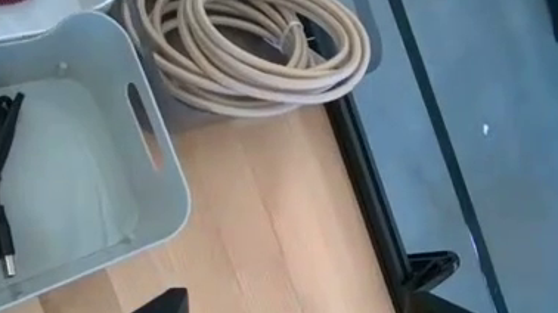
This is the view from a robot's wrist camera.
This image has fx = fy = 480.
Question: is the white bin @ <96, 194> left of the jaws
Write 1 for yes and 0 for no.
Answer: 1

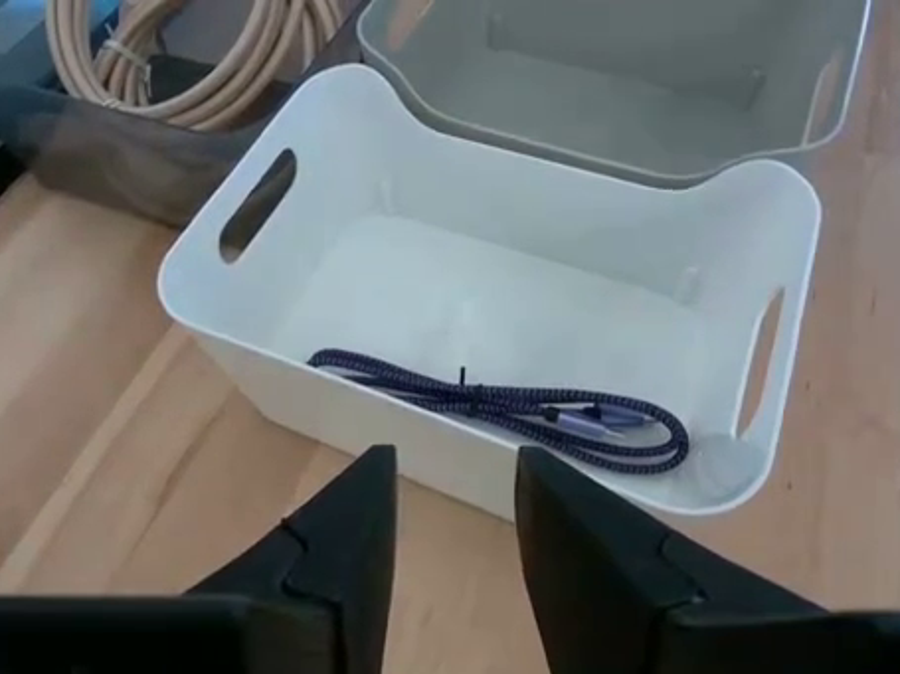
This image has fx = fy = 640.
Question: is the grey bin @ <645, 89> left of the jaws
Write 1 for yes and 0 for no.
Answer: 0

